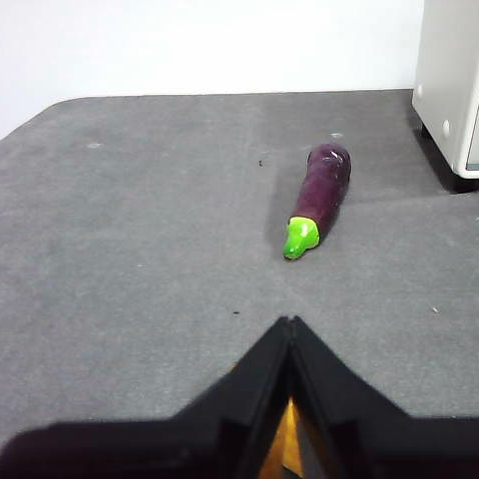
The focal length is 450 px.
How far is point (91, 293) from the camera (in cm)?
33.2
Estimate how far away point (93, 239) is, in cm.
39.3
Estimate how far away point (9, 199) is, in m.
0.46
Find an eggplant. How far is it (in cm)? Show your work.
Position in the image: (326, 180)
Edge pixels: (298, 197), (338, 209)
Apparent size = √((338 − 298)² + (209 − 197)²) = 42 px
Real size ≈ 3.7 cm
Distance = focal length × real size / apparent size = 450 × 3.7 / 42 = 39.6 cm
